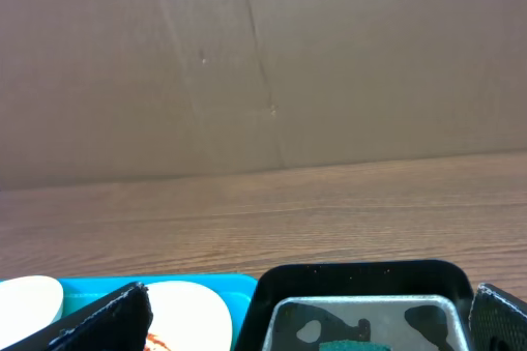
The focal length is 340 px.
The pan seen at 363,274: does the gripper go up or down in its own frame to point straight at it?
Down
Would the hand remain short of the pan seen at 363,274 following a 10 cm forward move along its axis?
Yes
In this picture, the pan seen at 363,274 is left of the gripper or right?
Right
